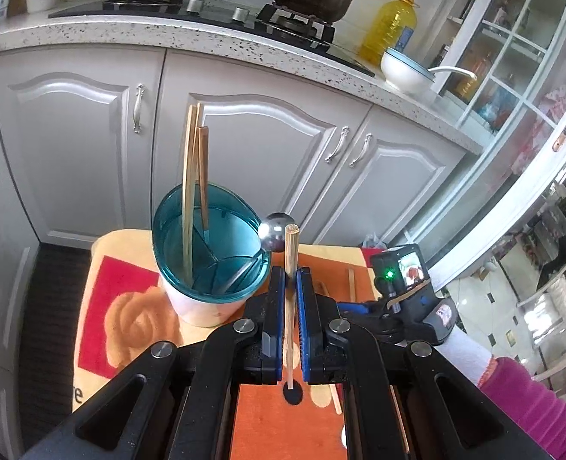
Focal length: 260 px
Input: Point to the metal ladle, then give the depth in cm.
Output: (276, 231), 26.7 cm
